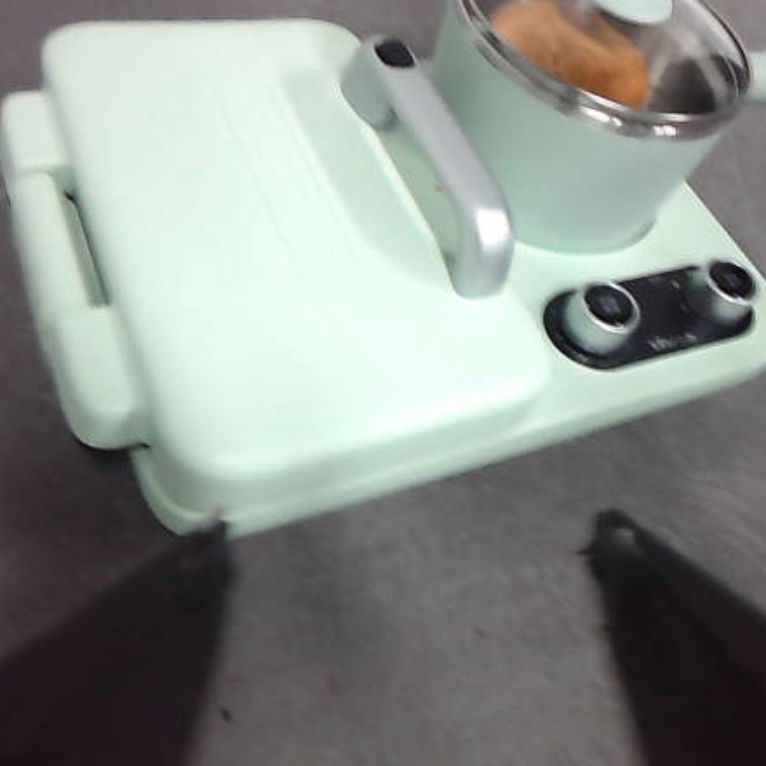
Where is the orange-brown potato left-right relative to the gripper fingers, and how far? Answer: 79mm to the right
Along the gripper's pointing direction, would the orange-brown potato lie beyond a 100mm advance? Answer: Yes
